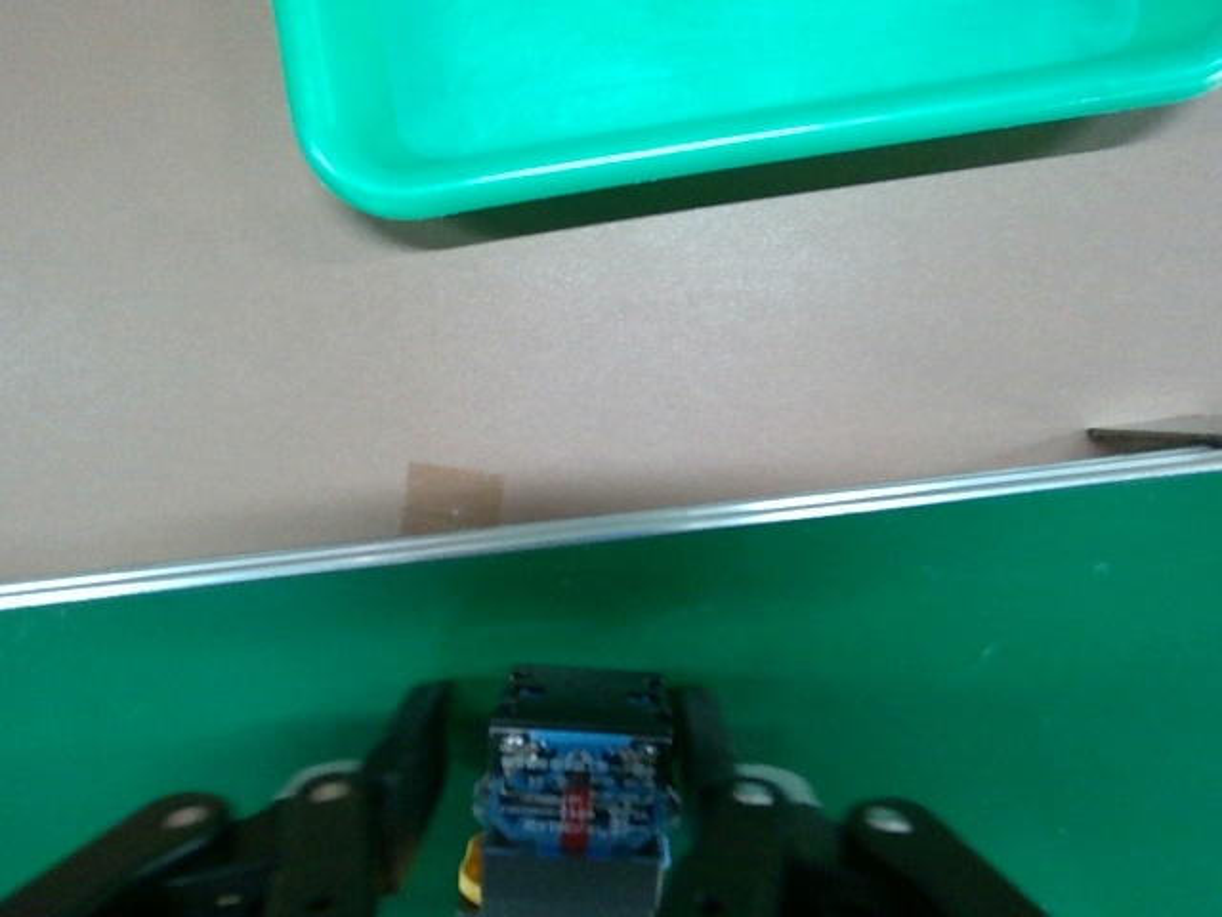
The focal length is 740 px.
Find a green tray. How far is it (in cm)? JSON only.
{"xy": [728, 75], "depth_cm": 20.9}
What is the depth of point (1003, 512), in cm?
15.0
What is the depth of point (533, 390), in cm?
22.1
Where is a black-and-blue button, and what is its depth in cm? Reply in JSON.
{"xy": [571, 774], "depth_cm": 13.2}
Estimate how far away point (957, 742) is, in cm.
15.5
